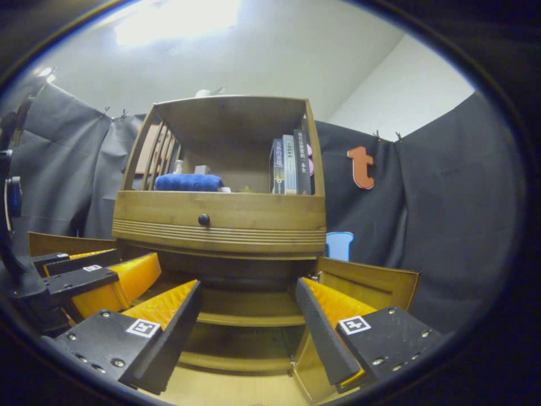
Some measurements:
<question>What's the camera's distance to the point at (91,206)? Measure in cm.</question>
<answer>79.1 centimetres</answer>
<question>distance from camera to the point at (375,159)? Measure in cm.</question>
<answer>114.7 centimetres</answer>
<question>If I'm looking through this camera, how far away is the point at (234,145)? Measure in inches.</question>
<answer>41.6 inches</answer>
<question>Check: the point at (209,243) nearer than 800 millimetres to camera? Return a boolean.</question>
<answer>true</answer>
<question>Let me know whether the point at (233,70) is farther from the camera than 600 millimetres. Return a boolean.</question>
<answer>true</answer>
